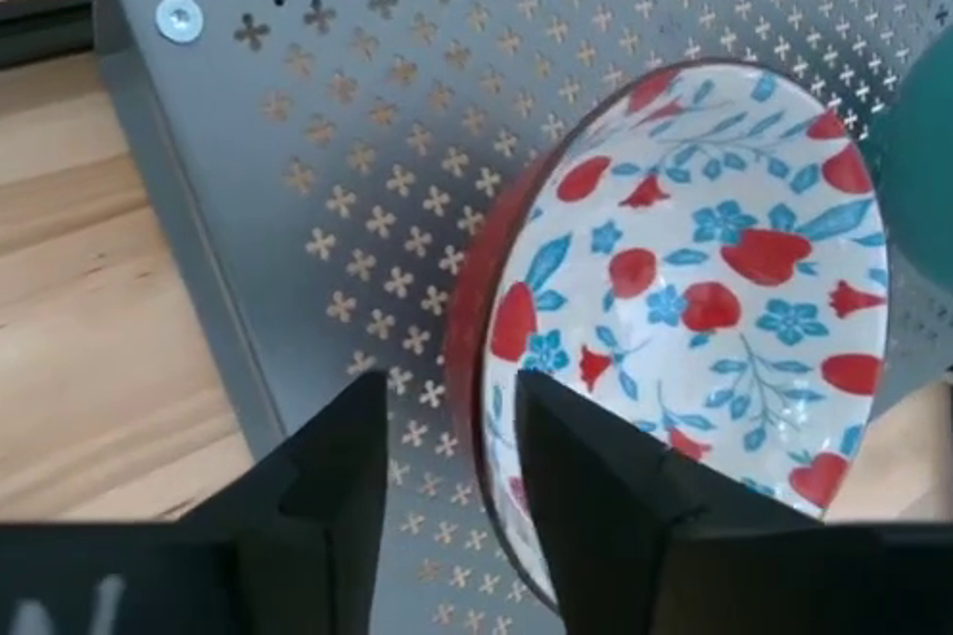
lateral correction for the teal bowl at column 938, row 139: right
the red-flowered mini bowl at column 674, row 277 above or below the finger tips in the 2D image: above
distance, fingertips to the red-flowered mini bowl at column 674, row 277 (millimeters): 86
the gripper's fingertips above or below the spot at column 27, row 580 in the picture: above
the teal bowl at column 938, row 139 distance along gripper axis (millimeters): 85
